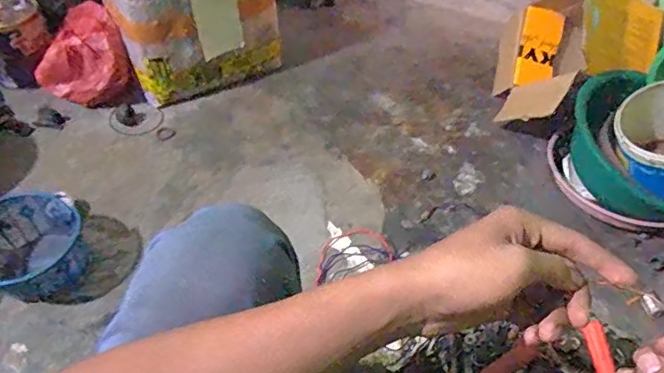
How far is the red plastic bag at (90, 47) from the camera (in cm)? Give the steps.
Edge pixels: (105, 7), (54, 96)
Real size ≈ 22.5 cm
Size in the image = √((105 − 54)² + (96 − 7)²) = 103 px
Focal length ≈ 530 px
Depth = focal length × real size ÷ size in the image = 530 × 22.5 ÷ 103 = 115.8 cm
